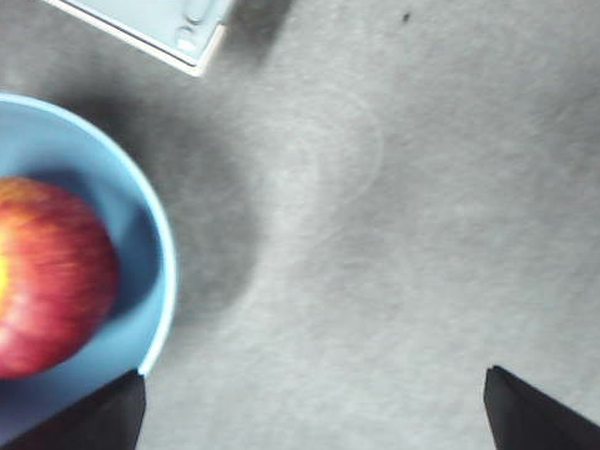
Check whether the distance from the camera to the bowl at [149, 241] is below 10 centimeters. No
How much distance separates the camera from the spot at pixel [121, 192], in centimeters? ~22.9 centimeters
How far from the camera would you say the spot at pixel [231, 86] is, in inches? ~9.6 inches
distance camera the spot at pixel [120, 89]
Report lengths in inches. ~9.7 inches
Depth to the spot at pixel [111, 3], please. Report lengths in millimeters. ~201 millimeters
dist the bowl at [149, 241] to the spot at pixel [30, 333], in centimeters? ~6.3 centimeters
